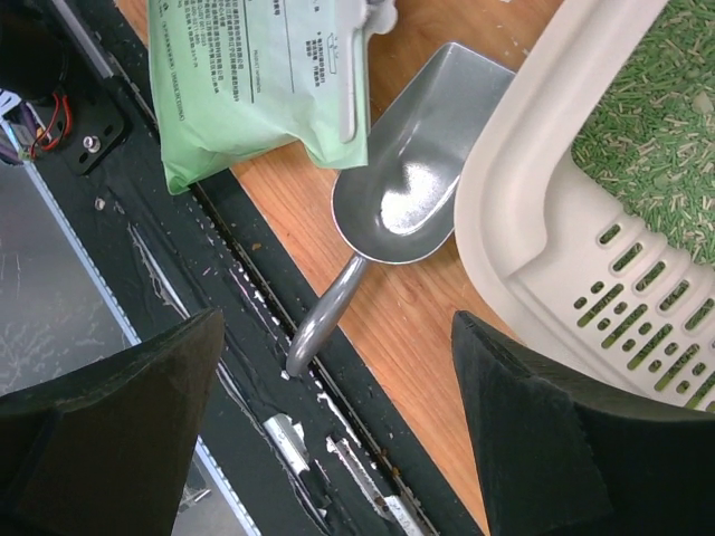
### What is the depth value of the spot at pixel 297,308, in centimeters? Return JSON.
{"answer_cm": 33.4}

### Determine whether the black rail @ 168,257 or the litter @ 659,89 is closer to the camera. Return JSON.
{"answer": "litter"}

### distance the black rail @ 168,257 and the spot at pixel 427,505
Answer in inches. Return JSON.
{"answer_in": 11.0}

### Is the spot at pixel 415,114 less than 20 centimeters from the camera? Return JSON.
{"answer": false}

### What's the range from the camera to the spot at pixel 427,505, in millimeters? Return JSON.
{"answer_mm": 311}

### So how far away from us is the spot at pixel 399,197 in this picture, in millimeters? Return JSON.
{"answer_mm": 297}

